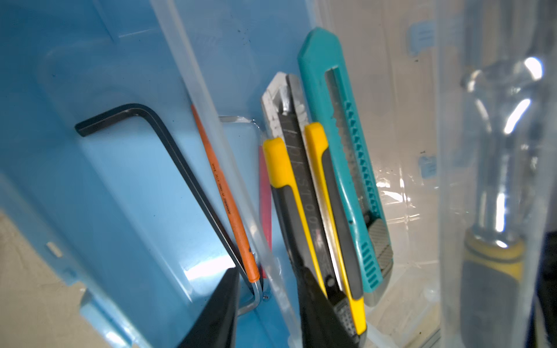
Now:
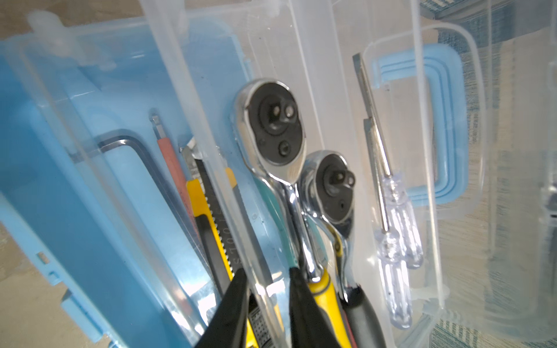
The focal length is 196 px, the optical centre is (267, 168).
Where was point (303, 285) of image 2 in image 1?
on the gripper
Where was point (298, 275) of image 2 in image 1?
on the gripper
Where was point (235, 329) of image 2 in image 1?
on the gripper
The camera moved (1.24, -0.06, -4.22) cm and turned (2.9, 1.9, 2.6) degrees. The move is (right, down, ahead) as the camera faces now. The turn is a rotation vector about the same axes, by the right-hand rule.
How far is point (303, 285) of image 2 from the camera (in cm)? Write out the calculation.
Match in image 1: it moves with the camera, so can't triangulate
Depth: about 7.8 cm
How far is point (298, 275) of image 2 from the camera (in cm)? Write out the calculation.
Match in image 1: it moves with the camera, so can't triangulate
Depth: about 8.5 cm
